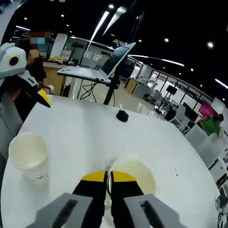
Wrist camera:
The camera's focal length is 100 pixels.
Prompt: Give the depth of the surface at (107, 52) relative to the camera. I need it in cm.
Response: Approximately 533.8 centimetres

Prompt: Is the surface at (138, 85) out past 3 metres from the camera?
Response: Yep

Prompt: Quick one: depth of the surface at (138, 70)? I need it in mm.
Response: Approximately 5635 millimetres

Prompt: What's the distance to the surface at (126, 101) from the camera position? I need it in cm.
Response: Approximately 354.3 centimetres

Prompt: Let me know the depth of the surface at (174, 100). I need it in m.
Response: Approximately 4.557 metres

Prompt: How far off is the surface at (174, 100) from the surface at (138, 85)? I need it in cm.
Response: Approximately 207.1 centimetres

